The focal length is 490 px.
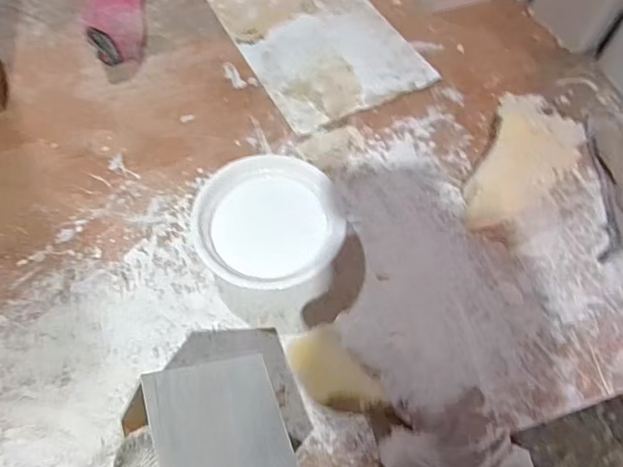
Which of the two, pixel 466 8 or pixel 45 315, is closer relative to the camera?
pixel 45 315

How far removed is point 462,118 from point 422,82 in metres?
0.078

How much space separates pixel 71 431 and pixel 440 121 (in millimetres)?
592

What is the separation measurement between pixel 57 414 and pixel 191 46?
21.96 inches

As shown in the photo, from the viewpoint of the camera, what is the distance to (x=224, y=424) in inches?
15.09

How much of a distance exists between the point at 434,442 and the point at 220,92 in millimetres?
567

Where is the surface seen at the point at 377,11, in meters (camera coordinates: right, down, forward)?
(0.104, -0.358, 0.784)

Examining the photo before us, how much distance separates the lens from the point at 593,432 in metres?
1.152

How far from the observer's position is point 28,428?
493 mm

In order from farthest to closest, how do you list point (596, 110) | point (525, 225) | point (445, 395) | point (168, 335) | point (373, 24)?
point (373, 24), point (596, 110), point (525, 225), point (168, 335), point (445, 395)

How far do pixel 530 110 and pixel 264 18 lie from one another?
428 millimetres

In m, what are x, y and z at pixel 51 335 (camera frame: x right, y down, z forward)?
(-0.301, 0.117, 0.538)

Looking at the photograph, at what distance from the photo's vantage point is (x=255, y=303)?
1.846 ft

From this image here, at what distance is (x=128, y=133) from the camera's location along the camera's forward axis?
0.674 meters

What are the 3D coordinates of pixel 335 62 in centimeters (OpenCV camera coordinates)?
(3.2, -25.1, 71.0)

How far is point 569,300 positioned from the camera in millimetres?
577

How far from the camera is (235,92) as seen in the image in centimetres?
71.4

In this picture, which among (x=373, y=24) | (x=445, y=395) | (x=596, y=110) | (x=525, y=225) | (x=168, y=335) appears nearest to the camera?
(x=445, y=395)

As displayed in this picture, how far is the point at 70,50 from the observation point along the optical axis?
751 mm

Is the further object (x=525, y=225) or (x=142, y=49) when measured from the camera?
(x=142, y=49)

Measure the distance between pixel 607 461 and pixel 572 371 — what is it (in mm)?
782

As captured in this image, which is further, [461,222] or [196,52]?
[196,52]

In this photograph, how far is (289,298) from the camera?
0.565 metres
